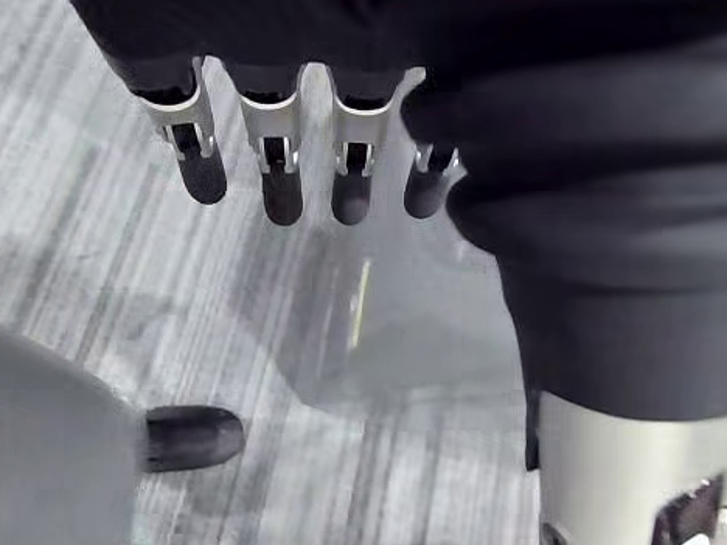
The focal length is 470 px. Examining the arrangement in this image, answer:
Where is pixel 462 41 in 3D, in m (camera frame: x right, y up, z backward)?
(0.012, 0.027, -0.055)

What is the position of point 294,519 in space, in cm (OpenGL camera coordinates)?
(-7.7, -27.7, -52.2)

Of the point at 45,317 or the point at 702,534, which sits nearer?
the point at 702,534

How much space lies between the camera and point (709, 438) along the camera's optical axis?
2.70 inches

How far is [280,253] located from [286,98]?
477 mm

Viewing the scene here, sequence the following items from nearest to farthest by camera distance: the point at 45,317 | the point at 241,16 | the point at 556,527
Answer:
the point at 241,16
the point at 556,527
the point at 45,317

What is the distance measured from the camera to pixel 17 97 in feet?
1.816

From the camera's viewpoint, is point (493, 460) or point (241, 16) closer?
point (241, 16)

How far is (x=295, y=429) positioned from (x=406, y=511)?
0.167 m

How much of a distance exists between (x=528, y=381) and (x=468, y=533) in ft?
1.915

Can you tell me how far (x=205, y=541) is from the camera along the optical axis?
0.495 metres

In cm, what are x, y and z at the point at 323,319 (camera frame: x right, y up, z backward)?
(-5.0, -5.9, -59.0)

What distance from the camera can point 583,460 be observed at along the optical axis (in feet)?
0.263

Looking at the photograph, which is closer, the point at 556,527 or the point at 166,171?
the point at 556,527

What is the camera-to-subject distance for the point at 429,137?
69 mm

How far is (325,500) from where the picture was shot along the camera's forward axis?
0.536 m

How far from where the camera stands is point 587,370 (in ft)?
0.226

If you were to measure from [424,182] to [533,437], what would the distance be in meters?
0.079

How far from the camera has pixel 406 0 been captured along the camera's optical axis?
0.052 meters

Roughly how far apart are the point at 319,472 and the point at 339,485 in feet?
0.093

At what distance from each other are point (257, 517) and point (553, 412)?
1.704 feet

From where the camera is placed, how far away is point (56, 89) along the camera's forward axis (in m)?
0.568

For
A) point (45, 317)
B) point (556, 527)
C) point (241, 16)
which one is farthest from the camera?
point (45, 317)
